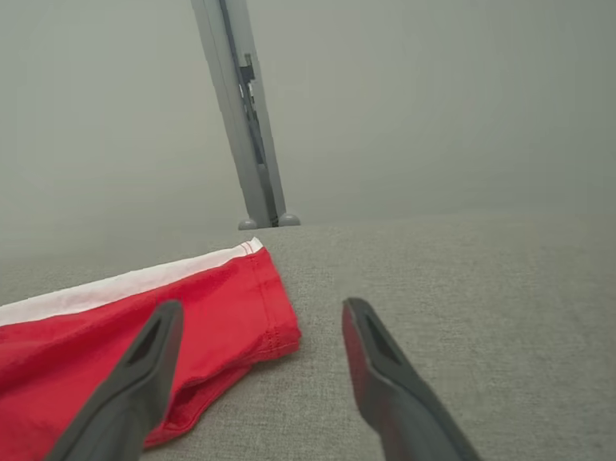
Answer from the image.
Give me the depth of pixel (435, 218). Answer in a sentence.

The z-distance from the camera to pixel (435, 218) is 394 mm.

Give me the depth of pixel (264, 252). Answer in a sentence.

The z-distance from the camera to pixel (264, 252) is 329 mm.

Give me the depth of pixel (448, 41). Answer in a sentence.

The z-distance from the camera to pixel (448, 41) is 568 mm.

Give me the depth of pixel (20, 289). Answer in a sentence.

The z-distance from the camera to pixel (20, 289) is 370 mm.

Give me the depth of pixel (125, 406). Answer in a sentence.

The z-distance from the camera to pixel (125, 406) is 65 mm.

